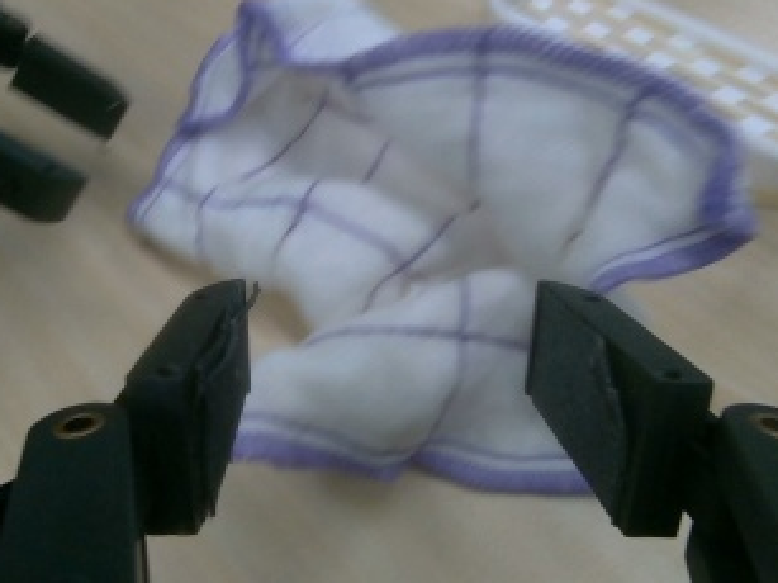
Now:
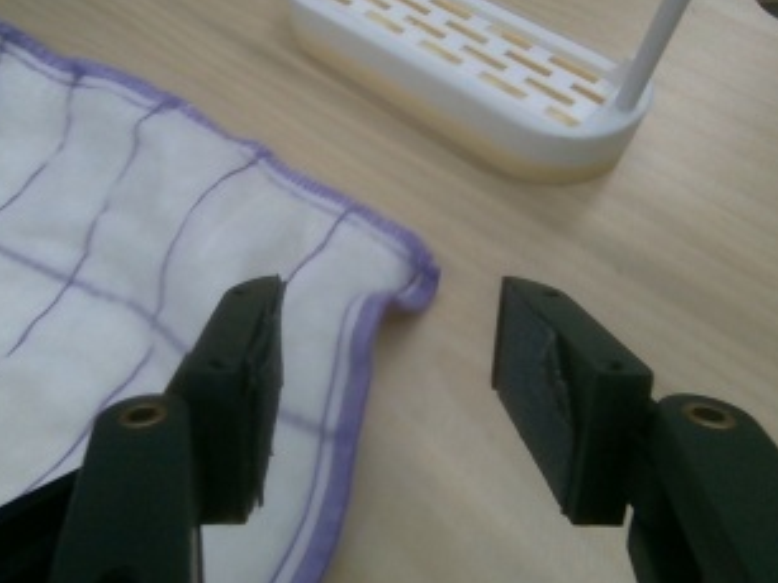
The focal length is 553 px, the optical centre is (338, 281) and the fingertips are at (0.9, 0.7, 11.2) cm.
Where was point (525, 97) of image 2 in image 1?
[742, 121]
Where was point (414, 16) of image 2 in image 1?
[615, 34]
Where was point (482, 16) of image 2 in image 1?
[687, 33]
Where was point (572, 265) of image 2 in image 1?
out of view
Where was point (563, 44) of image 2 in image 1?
out of view
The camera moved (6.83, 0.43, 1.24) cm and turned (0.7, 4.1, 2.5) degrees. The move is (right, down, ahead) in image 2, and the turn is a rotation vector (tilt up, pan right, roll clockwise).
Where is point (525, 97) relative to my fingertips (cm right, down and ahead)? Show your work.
In image 1: (742, 121)
Lens distortion: small
With the camera's turn undone = (742, 121) rotated by (-0.7, -4.1, -2.5) degrees = (676, 120)
Parallax in x = 676 - 525 = 151 px
Pixels from centre = 676 - 338 = 338 px
Depth = (focal length * move right - pixels from centre * move ahead) / parallax = (553 * 6.83 - 338 * 1.24) / 151 = (3776.99 - 419.12) / 151 = 3357.87 / 151 = 22.2 cm
Right of the camera = (x - centre x) * depth / focal length = (525 - 338) * 22.2 / 553 = 7.5 cm
Down from the camera = (y - centre y) * depth / focal length = (97 - 281) * 22.2 / 553 = -7.4 cm
From the fingertips = (right, down, depth) - fingertips = (7.5, -7.4, 22.2) - (0.9, 0.7, 11.2) = (6.6, -8.1, 11.0) cm
Is that point where the fingertips would close? no
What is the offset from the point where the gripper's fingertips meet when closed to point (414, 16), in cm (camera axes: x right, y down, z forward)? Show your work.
In image 1: (615, 34)
Lens distortion: small
With the camera's turn undone = (615, 34) rotated by (-0.7, -4.1, -2.5) degrees = (556, 39)
Parallax in x = 556 - 414 = 142 px
Pixels from centre = 556 - 338 = 218 px
Depth = (focal length * move right - pixels from centre * move ahead) / parallax = (553 * 6.83 - 218 * 1.24) / 142 = (3776.99 - 270.32) / 142 = 3506.67 / 142 = 24.7 cm
Right of the camera = (x - centre x) * depth / focal length = (414 - 338) * 24.7 / 553 = 3.4 cm
Down from the camera = (y - centre y) * depth / focal length = (16 - 281) * 24.7 / 553 = -11.8 cm
From the fingertips = (right, down, depth) - fingertips = (3.4, -11.8, 24.7) - (0.9, 0.7, 11.2) = (2.5, -12.5, 13.5) cm
Is that point where the fingertips would close? no
